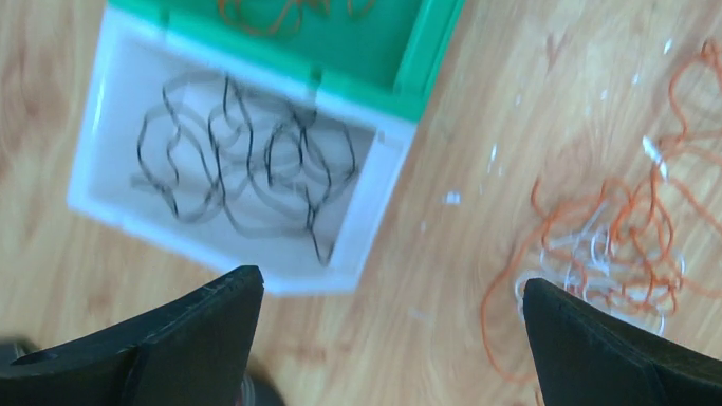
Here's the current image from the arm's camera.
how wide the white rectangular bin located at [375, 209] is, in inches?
Something like 4.7 in.
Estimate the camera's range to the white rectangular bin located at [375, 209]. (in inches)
Close to 11.7 in.
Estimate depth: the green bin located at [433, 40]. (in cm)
Its depth is about 26.8 cm.
